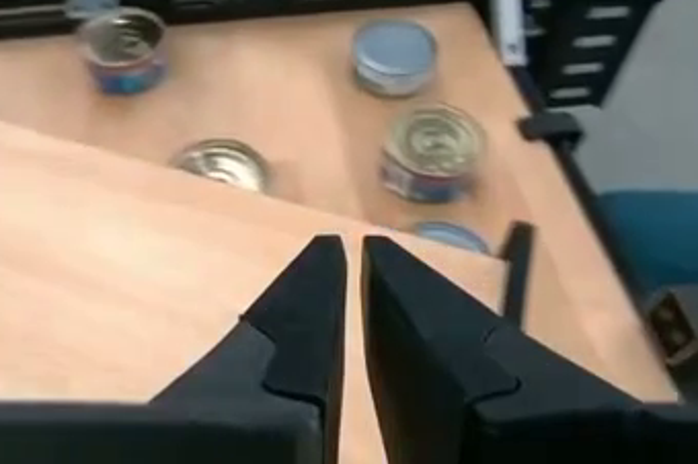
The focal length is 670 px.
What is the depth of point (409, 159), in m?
0.55
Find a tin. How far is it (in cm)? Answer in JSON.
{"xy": [436, 134], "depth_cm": 57.0}
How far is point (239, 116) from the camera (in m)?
0.64
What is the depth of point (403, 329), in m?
0.08
